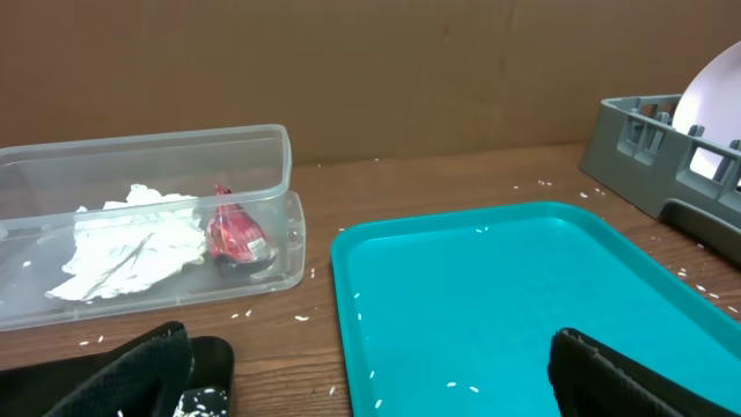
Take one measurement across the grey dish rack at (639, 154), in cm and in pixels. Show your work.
True size ≈ 12.9 cm
Opposite edges: (653, 215), (702, 126)
Size in pixels = √((702 - 653)² + (215 - 126)²) = 102 px
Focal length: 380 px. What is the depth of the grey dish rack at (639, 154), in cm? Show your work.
Depth = focal length · true size / size in pixels = 380 · 12.9 / 102 = 48.1 cm
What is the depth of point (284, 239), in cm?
34.1
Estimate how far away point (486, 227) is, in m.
0.43
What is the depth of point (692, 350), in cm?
28.9
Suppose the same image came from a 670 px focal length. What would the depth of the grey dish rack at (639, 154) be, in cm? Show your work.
Depth = focal length · true size / size in pixels = 670 · 12.9 / 102 = 84.7 cm
